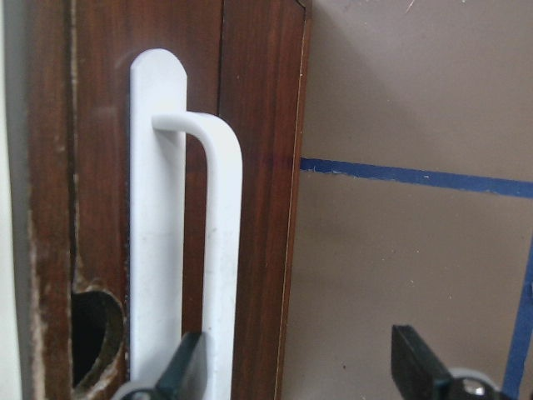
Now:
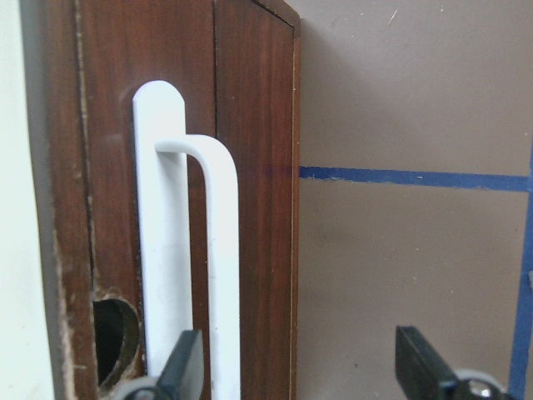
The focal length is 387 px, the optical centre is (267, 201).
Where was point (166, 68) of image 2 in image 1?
[169, 37]
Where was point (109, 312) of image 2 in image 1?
[90, 306]
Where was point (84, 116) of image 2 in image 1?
[74, 81]
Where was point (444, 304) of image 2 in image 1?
[441, 310]
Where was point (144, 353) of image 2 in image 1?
[127, 351]
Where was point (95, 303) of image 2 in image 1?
[75, 295]
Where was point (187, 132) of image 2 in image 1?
[188, 109]
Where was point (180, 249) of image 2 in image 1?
[173, 239]
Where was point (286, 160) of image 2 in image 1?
[288, 150]
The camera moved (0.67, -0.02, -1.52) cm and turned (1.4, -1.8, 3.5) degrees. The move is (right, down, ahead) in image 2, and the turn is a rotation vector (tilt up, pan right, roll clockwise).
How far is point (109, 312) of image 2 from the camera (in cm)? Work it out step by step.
In image 1: (90, 306)
Lens distortion: small
Without the rotation = (90, 306) rotated by (-1.4, 1.8, -3.5) degrees = (110, 325)
Disparity in y = 325 - 312 = 13 px
Pixels from centre = 325 - 201 = 124 px
Depth = (focal length × move down - pixels from centre × move ahead) / disparity = (387 × (-0.02) - 124 × (-1.52)) / 13 = (-7.74 - (-188.48)) / 13 = 180.74 / 13 = 13.9 cm
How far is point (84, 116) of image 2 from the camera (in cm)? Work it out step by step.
In image 1: (74, 81)
Lens distortion: small
Without the rotation = (74, 81) rotated by (-1.4, 1.8, -3.5) degrees = (84, 104)
Disparity in y = 104 - 116 = -12 px
Pixels from centre = 104 - 201 = -97 px
Depth = (focal length × move down - pixels from centre × move ahead) / disparity = (387 × (-0.02) - (-97) × (-1.52)) / (-12) = (-7.74 - 147.44) / (-12) = -155.18 / (-12) = 12.9 cm
